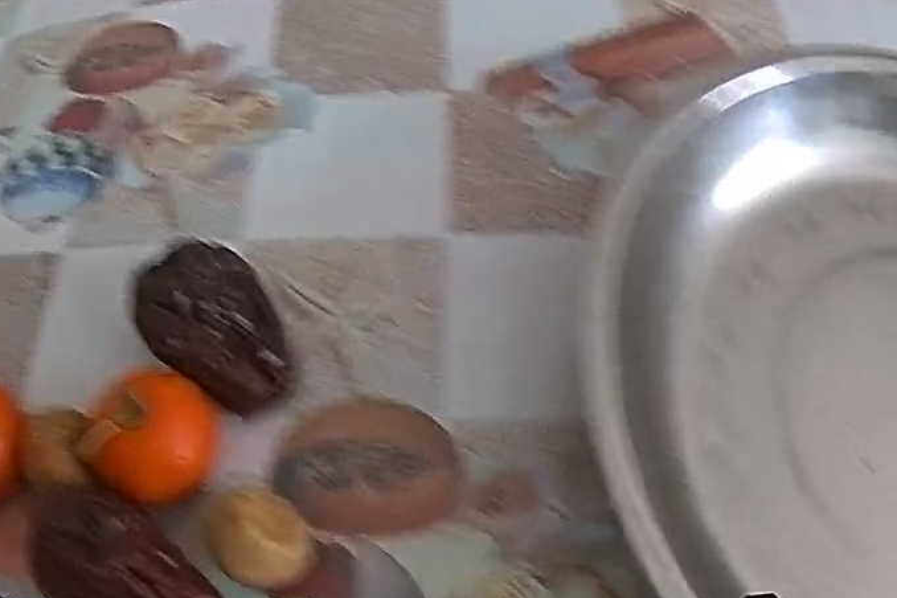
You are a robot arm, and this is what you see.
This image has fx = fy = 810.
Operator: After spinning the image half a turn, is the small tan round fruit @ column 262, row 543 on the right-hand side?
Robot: Yes
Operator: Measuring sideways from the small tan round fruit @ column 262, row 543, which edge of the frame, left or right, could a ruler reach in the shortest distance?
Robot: Left
